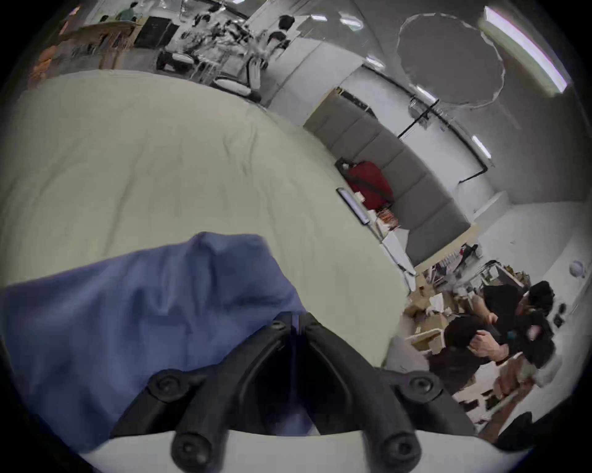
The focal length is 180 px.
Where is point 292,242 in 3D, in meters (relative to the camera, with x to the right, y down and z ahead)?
(-0.005, 0.009, 0.262)

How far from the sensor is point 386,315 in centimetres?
31.6

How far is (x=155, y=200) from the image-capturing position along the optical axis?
150 mm

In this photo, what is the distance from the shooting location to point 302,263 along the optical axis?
0.814 feet

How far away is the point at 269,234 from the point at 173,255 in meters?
0.132

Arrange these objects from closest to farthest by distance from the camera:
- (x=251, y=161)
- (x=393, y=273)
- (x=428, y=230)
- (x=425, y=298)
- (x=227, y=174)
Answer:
(x=227, y=174) → (x=251, y=161) → (x=393, y=273) → (x=428, y=230) → (x=425, y=298)

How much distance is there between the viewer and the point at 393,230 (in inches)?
26.69

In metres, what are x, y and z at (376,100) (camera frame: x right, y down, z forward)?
(3.030, -5.198, 4.881)

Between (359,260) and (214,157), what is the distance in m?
0.360

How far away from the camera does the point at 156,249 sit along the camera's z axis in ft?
0.410

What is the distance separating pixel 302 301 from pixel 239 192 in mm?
179

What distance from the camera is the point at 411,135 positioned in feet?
15.503

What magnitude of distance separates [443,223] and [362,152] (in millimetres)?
539

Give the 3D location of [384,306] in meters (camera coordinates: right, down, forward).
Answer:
(0.195, 0.152, 0.335)

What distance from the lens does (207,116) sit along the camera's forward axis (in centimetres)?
34.3

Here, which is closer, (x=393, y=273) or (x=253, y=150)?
(x=253, y=150)

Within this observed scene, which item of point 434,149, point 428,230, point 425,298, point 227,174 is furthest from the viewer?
point 434,149

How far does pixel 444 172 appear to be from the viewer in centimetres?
438.7

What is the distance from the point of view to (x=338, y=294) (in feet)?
0.847

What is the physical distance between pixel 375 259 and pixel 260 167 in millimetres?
371

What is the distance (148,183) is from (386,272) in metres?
0.548

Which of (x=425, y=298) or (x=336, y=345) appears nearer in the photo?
(x=336, y=345)

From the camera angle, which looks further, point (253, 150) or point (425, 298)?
point (425, 298)
